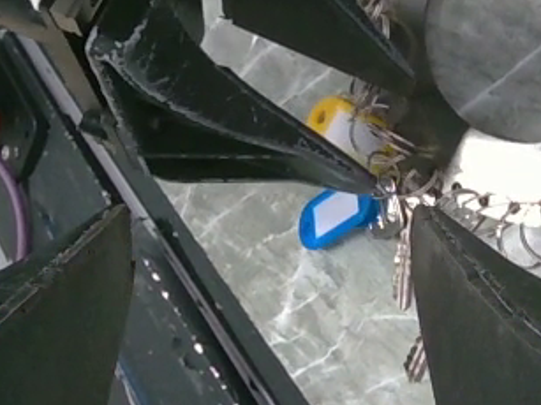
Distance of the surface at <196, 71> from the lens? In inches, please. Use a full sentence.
Relative to the camera, the surface at <196, 71> sits at a depth of 7 in.
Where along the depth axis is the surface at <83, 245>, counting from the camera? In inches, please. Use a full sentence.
The distance between the lens and the surface at <83, 245> is 5 in.
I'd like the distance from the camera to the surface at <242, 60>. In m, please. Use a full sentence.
From the lens, the surface at <242, 60> is about 0.34 m away.
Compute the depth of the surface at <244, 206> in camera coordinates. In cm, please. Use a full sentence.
The distance from the camera to the surface at <244, 206> is 34 cm.
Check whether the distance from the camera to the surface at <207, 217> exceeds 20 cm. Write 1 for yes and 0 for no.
1
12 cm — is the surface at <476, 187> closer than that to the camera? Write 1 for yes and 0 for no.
0
